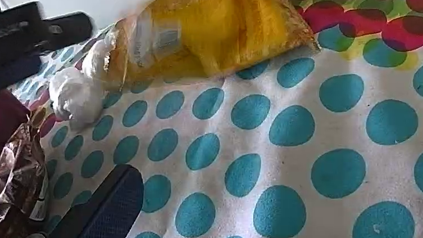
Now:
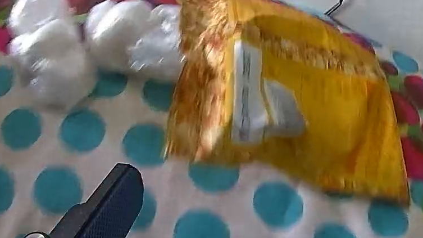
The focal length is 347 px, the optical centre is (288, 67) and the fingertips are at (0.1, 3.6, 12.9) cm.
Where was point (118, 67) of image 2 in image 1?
[108, 83]
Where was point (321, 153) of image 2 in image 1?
[205, 49]
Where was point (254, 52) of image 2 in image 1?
[145, 22]
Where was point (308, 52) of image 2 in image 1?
[184, 0]
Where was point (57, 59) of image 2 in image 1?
[73, 98]
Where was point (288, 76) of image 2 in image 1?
[175, 21]
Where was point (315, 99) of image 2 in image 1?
[197, 21]
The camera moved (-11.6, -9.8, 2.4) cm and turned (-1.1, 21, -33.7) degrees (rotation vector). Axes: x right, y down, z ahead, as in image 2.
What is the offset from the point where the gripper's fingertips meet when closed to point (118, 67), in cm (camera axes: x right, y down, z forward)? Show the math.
Match in image 1: (108, 83)
Lens distortion: too large to triangulate
Depth ~ 16.2 cm
Right of the camera ~ -8.7 cm
Down from the camera ~ 0.0 cm
Offset = (right, down, depth) - fingertips = (-8.7, 0.0, 16.2) - (0.1, 3.6, 12.9) = (-8.8, -3.6, 3.3) cm
Between the fingers? no
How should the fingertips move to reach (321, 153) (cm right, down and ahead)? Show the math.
Match in image 1: (205, 49)
Lens distortion: small
With the camera's turn undone = (205, 49) rotated by (1.1, -21, 33.7) degrees = (90, -52)
Disparity in x = 90 - 321 = -231 px
Pixels from centre = 90 - 288 = -198 px
Depth = (focal length * move right - pixels from centre * move ahead) / disparity = (347 * (-11.6) - (-198) * 2.4) / (-231) = (-4025.2 - (-475.2)) / (-231) = -3550 / (-231) = 15.4 cm
Right of the camera = (x - centre x) * depth / focal length = (321 - 288) * 15.4 / 347 = 1.5 cm
Down from the camera = (y - centre y) * depth / focal length = (153 - 67) * 15.4 / 347 = 3.8 cm
Offset = (right, down, depth) - fingertips = (1.5, 3.8, 15.4) - (0.1, 3.6, 12.9) = (1.4, 0.2, 2.5) cm
Between the fingers? no
